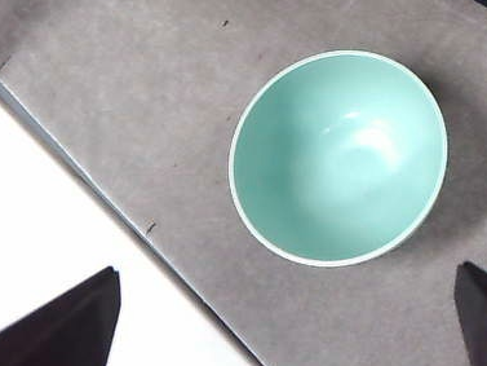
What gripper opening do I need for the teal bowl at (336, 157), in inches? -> 4.6 inches
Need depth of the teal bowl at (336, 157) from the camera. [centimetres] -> 36.2 centimetres
